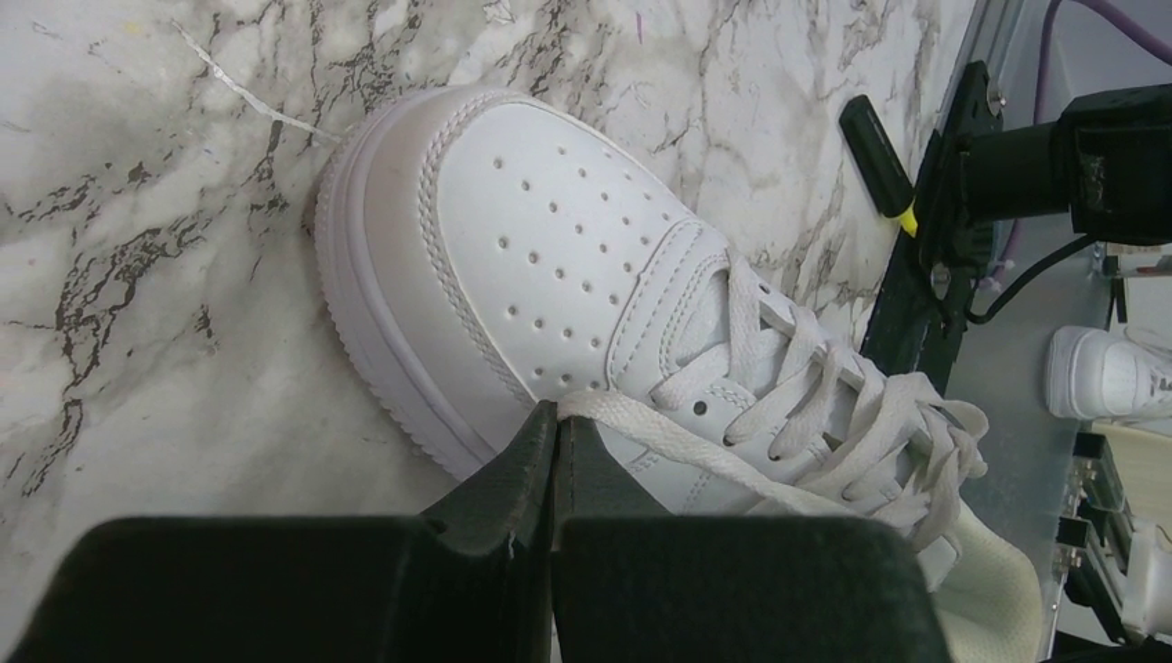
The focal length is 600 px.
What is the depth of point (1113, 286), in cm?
81.4
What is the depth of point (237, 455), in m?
0.150
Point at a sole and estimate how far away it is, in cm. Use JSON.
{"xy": [384, 359], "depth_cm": 15.3}
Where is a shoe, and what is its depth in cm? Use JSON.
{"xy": [1109, 372], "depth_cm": 59.1}
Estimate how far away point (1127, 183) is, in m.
0.346
